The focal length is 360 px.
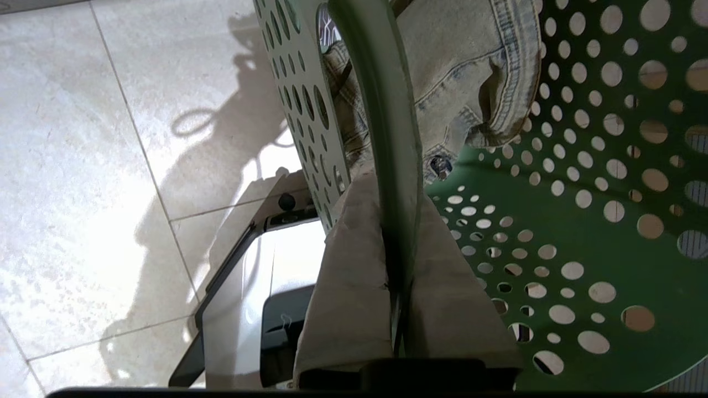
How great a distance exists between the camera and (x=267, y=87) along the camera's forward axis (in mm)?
685

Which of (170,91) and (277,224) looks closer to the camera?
(277,224)

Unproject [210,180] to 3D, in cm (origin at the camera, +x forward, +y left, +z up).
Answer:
(71.8, 28.6, 4.7)

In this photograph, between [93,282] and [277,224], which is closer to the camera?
[277,224]

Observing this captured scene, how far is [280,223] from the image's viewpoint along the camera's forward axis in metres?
0.50

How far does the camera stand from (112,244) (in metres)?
0.72

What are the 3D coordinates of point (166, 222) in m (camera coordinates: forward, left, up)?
(0.726, 0.379, -0.038)

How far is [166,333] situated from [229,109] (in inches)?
20.38

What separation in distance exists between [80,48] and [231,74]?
24.2cm

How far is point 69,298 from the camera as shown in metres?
0.73

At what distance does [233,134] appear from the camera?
2.295 feet

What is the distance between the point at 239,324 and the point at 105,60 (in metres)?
0.50

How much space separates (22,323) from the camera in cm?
72.9

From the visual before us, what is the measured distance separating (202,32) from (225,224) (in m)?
0.37

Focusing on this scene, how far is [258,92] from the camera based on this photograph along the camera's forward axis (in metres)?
0.69

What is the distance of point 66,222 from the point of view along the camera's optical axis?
685mm

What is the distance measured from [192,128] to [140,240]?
0.26m

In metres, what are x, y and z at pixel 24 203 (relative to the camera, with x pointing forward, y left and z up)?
(0.649, 0.599, 0.000)

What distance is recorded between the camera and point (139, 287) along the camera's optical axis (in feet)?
2.48

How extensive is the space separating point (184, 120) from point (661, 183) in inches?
27.46

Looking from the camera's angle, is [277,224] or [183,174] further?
[183,174]
